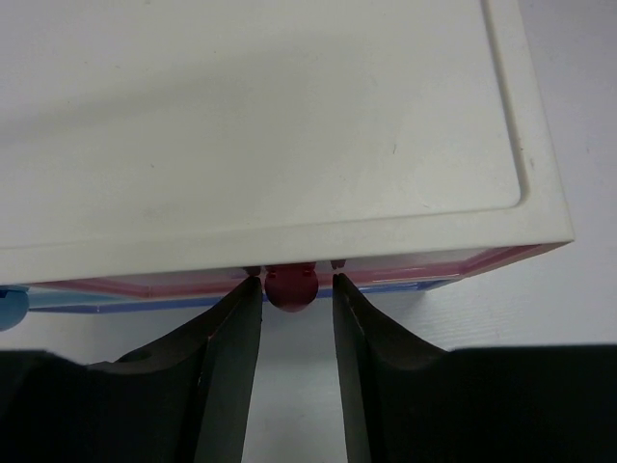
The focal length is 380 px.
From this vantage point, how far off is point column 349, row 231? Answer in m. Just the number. 0.096
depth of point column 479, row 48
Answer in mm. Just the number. 106
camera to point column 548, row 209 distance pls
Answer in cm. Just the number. 9.4
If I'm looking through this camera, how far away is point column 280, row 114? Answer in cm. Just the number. 10.6
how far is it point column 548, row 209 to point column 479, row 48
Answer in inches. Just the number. 1.9
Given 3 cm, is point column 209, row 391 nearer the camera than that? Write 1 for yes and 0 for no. 0
